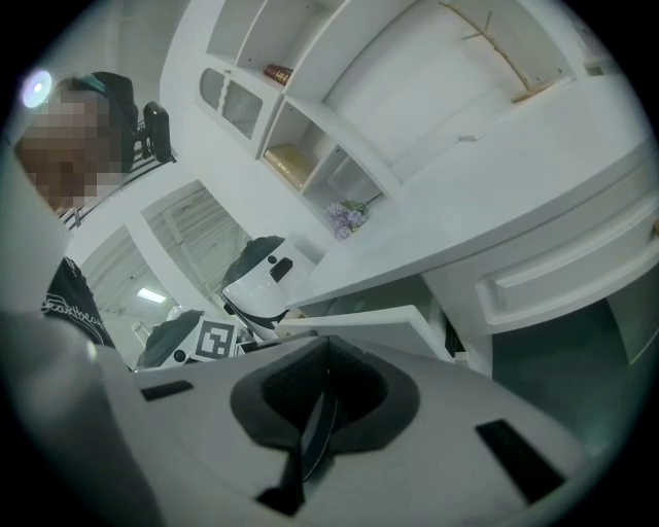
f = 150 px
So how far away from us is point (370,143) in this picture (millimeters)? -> 549 millimeters
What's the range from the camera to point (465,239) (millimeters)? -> 105 millimeters
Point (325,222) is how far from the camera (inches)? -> 24.8 inches
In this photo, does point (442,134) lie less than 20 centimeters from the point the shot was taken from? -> no
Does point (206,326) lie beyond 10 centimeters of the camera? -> yes
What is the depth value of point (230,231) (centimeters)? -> 345.4 centimeters
